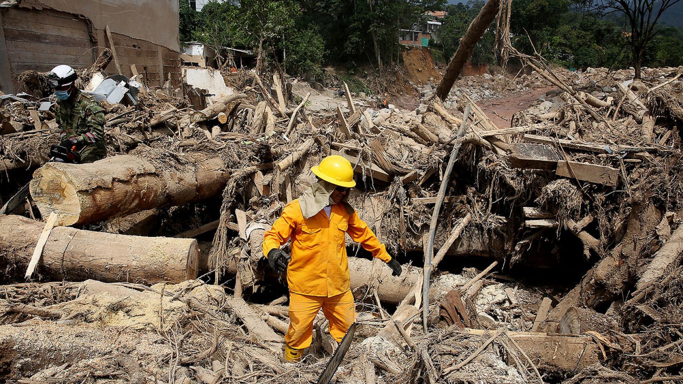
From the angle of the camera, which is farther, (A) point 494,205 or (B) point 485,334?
(A) point 494,205

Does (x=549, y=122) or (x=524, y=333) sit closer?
(x=524, y=333)

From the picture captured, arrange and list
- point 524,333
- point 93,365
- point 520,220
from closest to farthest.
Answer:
1. point 93,365
2. point 524,333
3. point 520,220

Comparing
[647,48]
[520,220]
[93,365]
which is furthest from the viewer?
[647,48]

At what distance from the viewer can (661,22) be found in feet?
88.0

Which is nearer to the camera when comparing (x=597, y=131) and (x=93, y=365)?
(x=93, y=365)

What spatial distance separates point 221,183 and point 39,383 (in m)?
3.33

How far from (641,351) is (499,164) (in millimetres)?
2646

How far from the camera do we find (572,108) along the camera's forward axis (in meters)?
6.55

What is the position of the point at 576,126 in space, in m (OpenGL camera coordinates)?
(3.54, 0.99, -6.15)

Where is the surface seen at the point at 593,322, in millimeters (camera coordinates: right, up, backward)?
(2295, -1189, -3719)

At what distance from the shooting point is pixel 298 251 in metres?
3.46

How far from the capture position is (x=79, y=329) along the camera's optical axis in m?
2.82

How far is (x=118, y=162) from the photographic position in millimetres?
4254

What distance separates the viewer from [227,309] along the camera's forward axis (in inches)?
150

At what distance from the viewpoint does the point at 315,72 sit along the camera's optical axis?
24562 mm

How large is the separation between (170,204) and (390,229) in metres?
2.84

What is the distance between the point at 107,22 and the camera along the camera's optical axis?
1008 cm

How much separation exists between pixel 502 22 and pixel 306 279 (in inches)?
199

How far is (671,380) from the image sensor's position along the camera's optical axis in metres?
2.93

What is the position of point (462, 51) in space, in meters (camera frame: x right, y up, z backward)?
(2.34, 2.73, -7.93)

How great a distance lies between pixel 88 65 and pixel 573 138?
10.3 metres

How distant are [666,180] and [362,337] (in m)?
3.68
